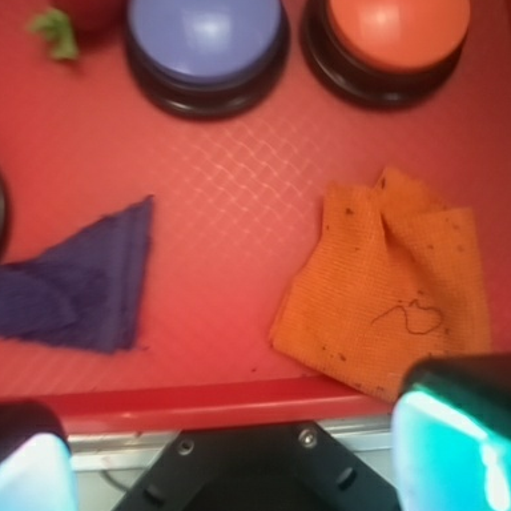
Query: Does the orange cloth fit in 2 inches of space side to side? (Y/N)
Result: N.
